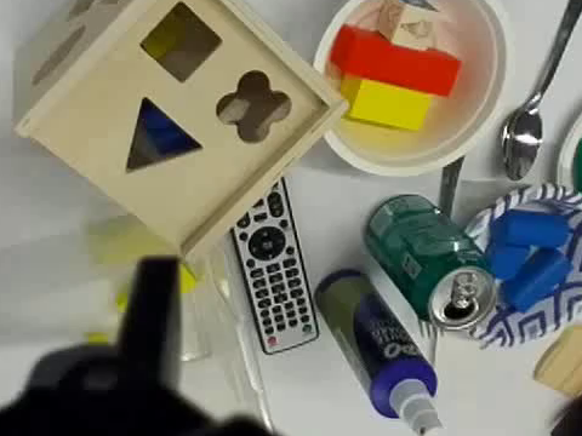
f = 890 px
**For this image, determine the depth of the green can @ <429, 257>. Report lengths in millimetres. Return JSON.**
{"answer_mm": 638}

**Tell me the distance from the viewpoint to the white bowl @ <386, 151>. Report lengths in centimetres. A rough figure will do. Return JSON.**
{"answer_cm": 66}

